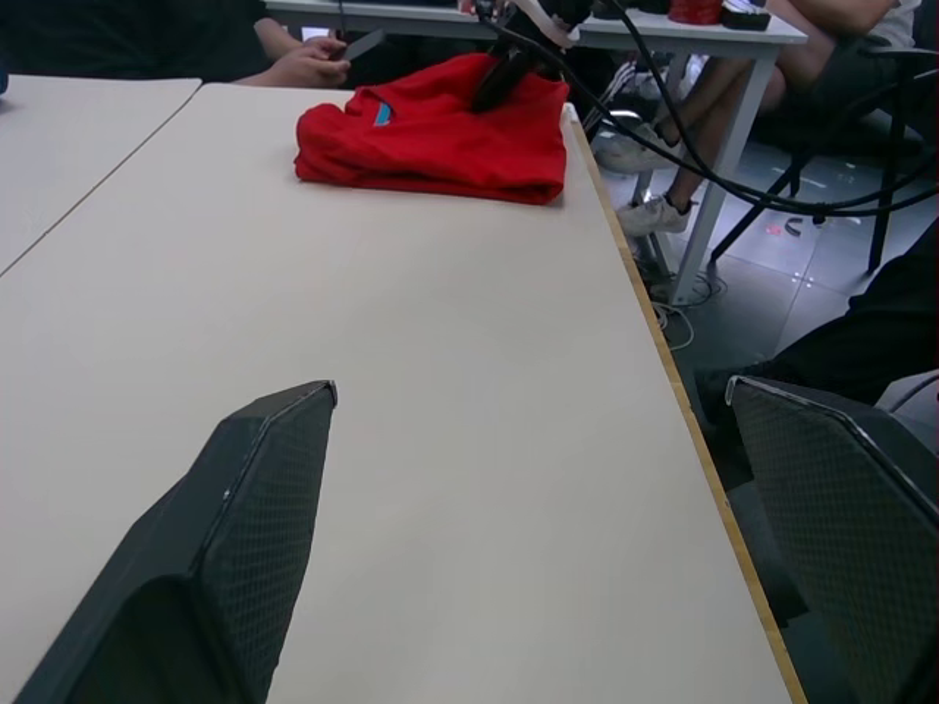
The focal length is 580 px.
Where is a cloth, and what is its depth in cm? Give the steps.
Position in the image: (405, 135)
Edges: (309, 110), (561, 134)
Size in the image = √((561 − 309)² + (134 − 110)²) = 253 px
True size ≈ 20.9 cm
Distance from the camera = focal length × true size / size in the image = 580 × 20.9 / 253 = 47.9 cm
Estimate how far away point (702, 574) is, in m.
0.21
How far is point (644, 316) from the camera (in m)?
0.33
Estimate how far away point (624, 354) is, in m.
0.31
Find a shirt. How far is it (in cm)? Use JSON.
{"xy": [203, 40], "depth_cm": 84.9}
